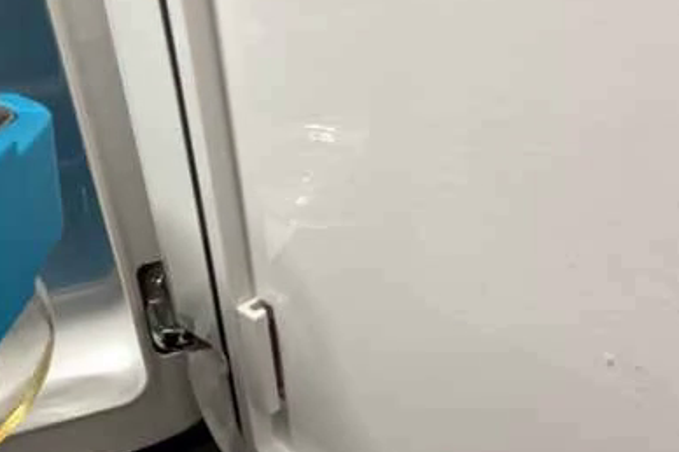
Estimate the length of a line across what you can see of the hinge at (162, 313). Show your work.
Physical span: about 2.9 cm
Edges: (138, 272), (184, 351)
Span in the image = sqrt((184 - 138)^2 + (351 - 272)^2) = 91 px
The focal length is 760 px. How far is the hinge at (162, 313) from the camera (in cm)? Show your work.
Depth = focal length * physical span / span in the image = 760 * 2.9 / 91 = 24.2 cm
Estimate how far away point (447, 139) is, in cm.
13.5
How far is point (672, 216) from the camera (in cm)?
10.8
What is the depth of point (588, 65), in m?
0.109
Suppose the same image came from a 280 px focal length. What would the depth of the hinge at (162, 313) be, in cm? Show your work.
Depth = focal length * physical span / span in the image = 280 * 2.9 / 91 = 8.9 cm
